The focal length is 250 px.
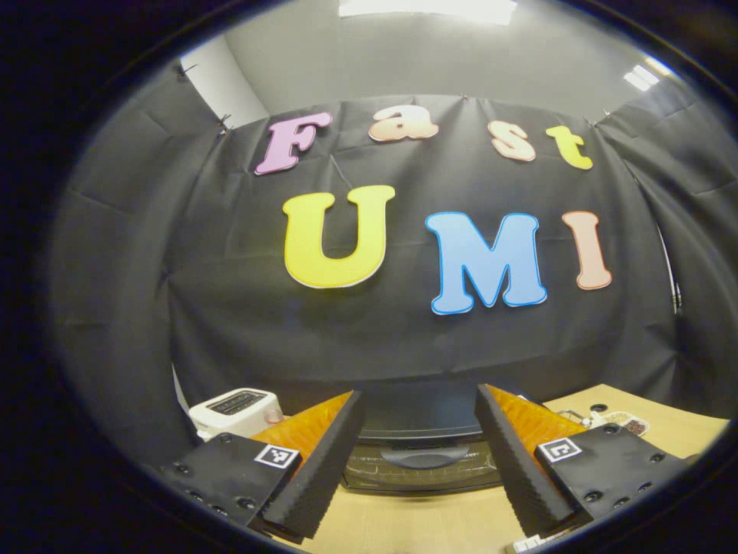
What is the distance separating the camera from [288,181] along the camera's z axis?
2.647 feet

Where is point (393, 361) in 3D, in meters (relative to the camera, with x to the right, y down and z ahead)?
(0.060, 0.253, 0.614)

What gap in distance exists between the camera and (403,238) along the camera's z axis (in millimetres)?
680

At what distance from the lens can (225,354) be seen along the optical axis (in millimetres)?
663

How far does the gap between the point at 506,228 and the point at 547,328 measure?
36.8 cm

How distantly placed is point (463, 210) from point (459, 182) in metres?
0.124

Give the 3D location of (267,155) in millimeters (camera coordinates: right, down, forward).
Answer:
(-464, -583, 879)

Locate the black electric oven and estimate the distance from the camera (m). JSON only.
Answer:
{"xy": [422, 454], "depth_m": 0.241}

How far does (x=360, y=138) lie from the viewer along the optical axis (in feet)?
2.720

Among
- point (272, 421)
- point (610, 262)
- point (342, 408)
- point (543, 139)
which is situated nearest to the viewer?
point (342, 408)

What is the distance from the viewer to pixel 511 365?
0.556 meters

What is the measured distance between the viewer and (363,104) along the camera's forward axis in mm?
915

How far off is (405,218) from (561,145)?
2.986 feet

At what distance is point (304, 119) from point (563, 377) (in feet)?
5.166

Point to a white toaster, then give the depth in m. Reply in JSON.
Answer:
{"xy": [237, 412], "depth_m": 0.383}

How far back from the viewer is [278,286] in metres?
0.678

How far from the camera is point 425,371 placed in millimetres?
595

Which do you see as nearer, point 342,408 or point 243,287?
point 342,408

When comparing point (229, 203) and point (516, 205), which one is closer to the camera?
point (516, 205)
